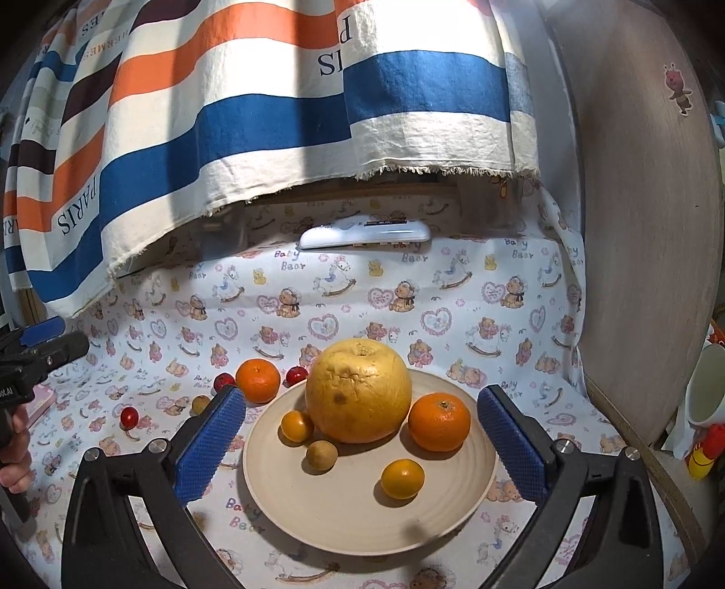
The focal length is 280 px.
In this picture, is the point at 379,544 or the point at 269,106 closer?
the point at 379,544

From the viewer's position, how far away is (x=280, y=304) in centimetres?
31.2

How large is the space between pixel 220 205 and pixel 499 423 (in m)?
0.27

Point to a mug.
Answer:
(707, 389)

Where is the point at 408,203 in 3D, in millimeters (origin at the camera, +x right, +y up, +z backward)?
(67, 150, -388)

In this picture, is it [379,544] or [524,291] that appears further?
[524,291]

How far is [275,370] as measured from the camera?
0.28 metres

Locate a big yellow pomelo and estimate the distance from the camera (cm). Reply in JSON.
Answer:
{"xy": [357, 389], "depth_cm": 18.5}

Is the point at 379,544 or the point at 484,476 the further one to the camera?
the point at 484,476

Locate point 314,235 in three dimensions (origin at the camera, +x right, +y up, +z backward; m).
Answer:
(-0.052, 0.075, -0.288)

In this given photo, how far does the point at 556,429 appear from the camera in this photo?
200 millimetres

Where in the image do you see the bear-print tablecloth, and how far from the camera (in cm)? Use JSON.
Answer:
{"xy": [408, 290], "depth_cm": 30.2}

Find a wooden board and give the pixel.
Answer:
(643, 226)

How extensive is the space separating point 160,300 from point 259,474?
286mm

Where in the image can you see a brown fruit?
(199, 403)

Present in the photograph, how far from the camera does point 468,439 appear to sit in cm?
19.3

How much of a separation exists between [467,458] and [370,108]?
0.30 meters

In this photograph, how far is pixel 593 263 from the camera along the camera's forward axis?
0.793ft

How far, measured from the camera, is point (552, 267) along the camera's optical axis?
0.28 metres

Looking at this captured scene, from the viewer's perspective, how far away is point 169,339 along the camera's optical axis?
340mm

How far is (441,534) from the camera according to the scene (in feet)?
0.36

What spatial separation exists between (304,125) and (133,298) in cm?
34.8

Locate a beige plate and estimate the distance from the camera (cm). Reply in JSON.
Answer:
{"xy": [316, 512], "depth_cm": 14.8}
